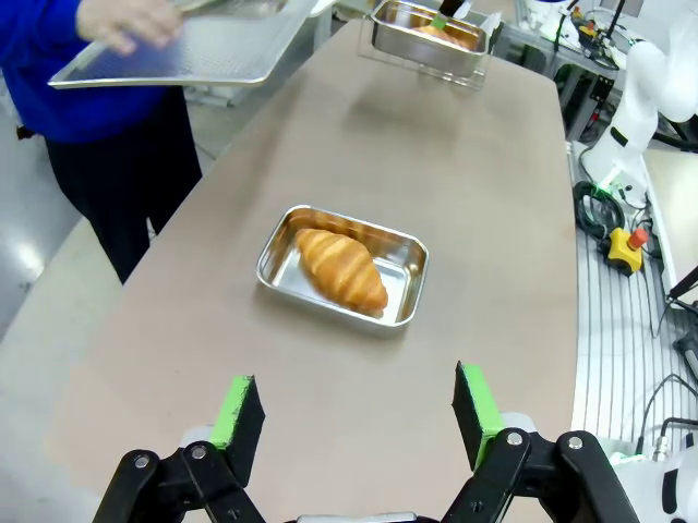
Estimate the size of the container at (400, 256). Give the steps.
Real size ≈ 19.4 cm
Endpoints: (267, 242), (420, 293)
Apparent size = sqrt((420 - 267)^2 + (293 - 242)^2) = 161 px
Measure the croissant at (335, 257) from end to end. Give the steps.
Real size ≈ 12.3 cm
Endpoints: (317, 228), (368, 312)
Apparent size = sqrt((368 - 317)^2 + (312 - 228)^2) = 98 px
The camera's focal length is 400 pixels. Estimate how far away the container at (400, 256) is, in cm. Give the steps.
Depth = focal length * real size / apparent size = 400 * 19.4 / 161 = 48.2 cm
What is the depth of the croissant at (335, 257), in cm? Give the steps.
Depth = focal length * real size / apparent size = 400 * 12.3 / 98 = 50.2 cm
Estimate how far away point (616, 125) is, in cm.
75.8
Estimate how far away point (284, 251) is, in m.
0.50
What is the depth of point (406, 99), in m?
0.75
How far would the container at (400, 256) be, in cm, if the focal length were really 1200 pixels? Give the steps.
Depth = focal length * real size / apparent size = 1200 * 19.4 / 161 = 144.6 cm
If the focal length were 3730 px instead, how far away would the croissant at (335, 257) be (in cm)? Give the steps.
Depth = focal length * real size / apparent size = 3730 * 12.3 / 98 = 468.2 cm
